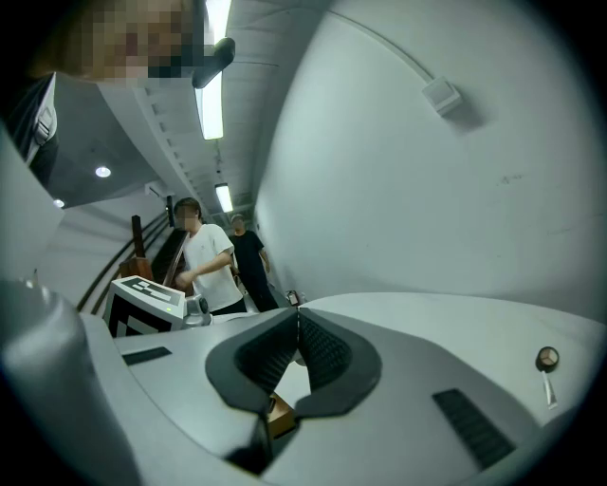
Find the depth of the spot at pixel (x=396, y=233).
486mm from the camera.
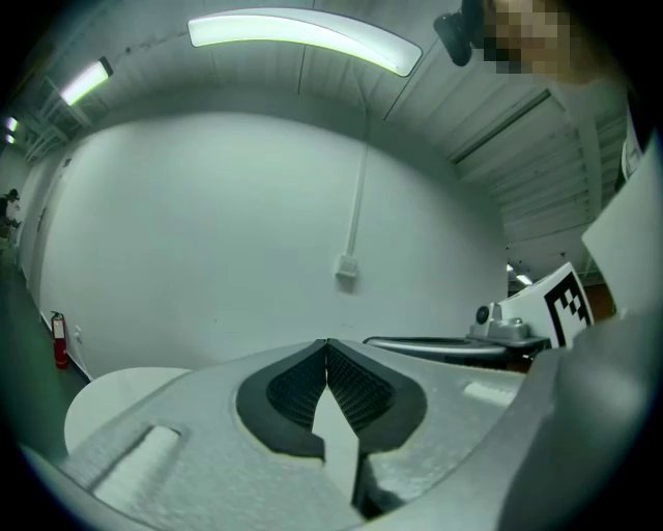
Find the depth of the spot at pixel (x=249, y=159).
677mm from the camera.
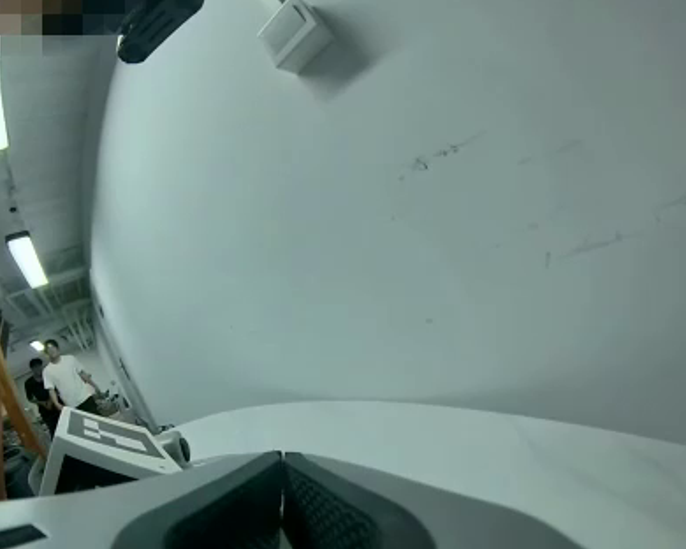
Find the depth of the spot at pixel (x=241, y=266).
553mm from the camera.
